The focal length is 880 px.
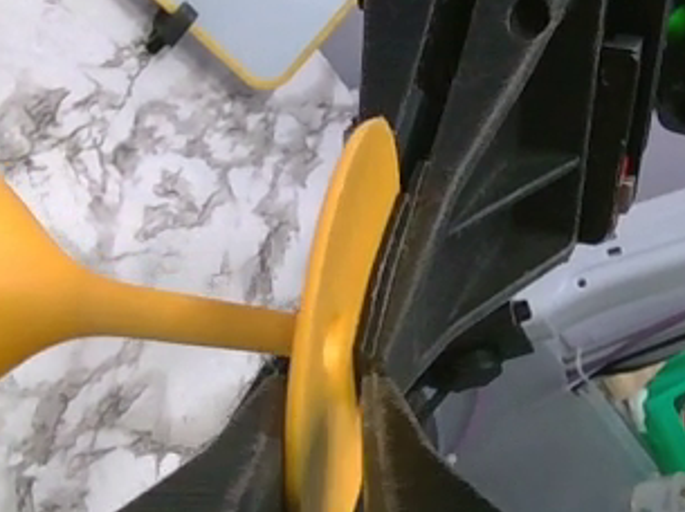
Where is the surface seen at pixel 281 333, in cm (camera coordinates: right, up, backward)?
(-1.0, -1.3, -15.1)

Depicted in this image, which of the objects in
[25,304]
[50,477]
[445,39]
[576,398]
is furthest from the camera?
[576,398]

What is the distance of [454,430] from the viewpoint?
0.711 metres

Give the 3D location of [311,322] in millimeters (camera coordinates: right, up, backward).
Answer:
(-5, -10, -131)

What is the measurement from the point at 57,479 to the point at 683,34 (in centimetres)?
34.1

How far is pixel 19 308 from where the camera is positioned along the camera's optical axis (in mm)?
155

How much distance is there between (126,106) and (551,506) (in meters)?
0.503

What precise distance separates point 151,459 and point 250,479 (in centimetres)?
40.1

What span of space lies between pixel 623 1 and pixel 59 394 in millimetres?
349

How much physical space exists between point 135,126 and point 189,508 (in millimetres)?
515

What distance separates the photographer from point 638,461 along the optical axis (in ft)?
3.180

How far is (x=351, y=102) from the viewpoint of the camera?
2.657 ft

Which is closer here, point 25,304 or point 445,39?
point 25,304

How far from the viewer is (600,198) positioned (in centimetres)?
21.2

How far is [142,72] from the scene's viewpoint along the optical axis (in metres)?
0.604

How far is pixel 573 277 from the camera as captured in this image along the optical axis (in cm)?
52.7

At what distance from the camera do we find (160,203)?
1.853ft

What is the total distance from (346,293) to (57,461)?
0.331m

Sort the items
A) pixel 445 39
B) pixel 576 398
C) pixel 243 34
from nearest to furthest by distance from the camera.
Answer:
pixel 445 39 < pixel 243 34 < pixel 576 398

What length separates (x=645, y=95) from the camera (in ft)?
0.671

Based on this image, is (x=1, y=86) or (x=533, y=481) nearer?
(x=1, y=86)

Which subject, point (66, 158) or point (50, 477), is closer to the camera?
point (50, 477)

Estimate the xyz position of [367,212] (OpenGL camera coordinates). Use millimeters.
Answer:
(4, 8, -155)
